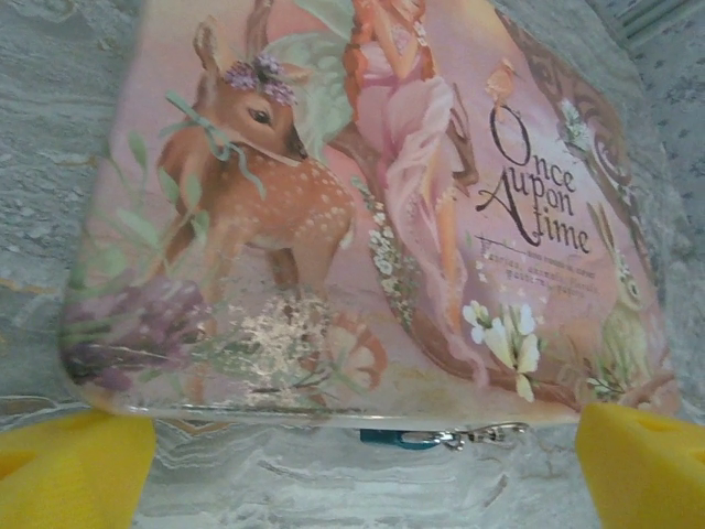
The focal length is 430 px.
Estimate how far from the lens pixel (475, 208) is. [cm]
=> 14.6 cm
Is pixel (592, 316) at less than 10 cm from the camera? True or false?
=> false
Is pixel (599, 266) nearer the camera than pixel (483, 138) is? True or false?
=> false
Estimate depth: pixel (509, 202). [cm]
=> 16.0 cm
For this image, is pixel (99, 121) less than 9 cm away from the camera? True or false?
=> false
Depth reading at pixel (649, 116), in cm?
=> 57.6 cm
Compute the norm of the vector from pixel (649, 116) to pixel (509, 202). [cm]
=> 56.4 cm
